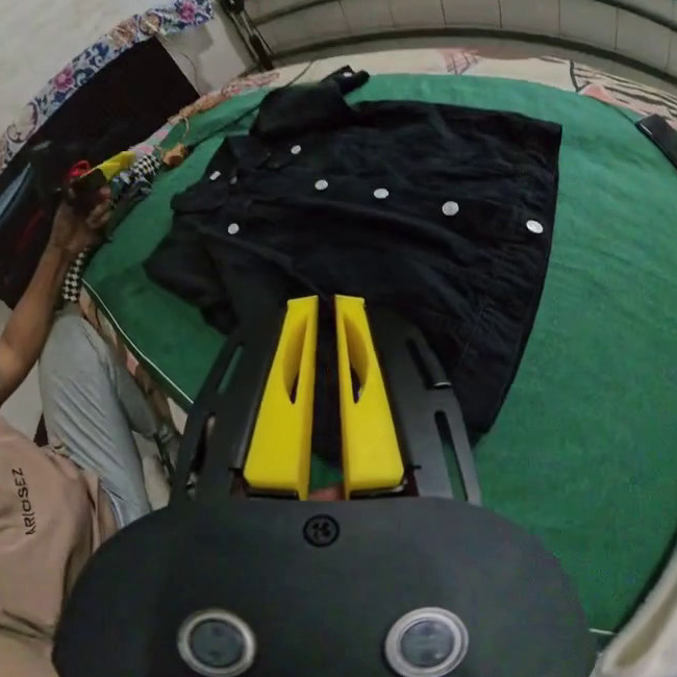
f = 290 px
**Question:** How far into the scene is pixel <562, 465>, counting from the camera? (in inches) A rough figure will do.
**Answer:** Pixel <562, 465> sits about 8 inches away.

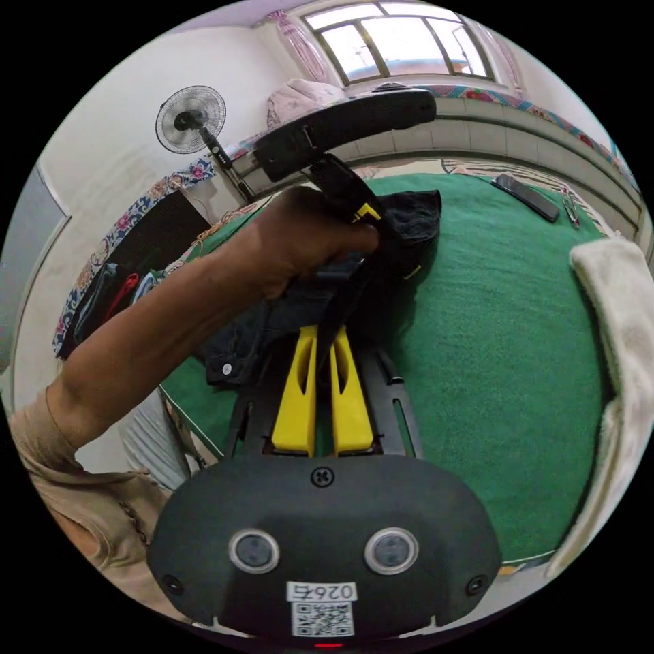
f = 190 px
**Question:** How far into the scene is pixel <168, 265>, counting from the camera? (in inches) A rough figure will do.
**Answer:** Pixel <168, 265> sits about 40 inches away.

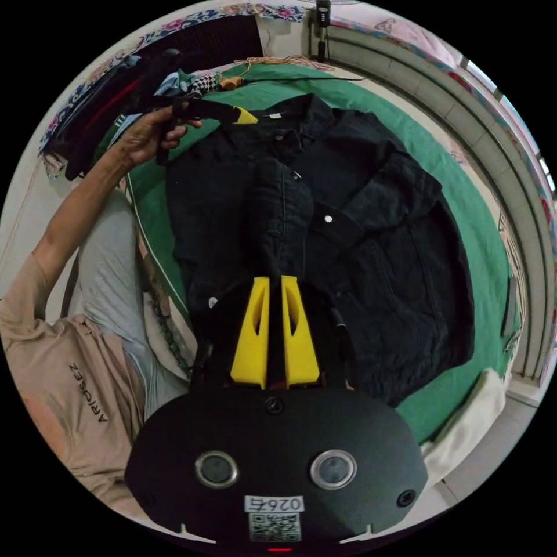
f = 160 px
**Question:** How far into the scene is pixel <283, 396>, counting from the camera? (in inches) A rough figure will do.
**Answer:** Pixel <283, 396> sits about 2 inches away.

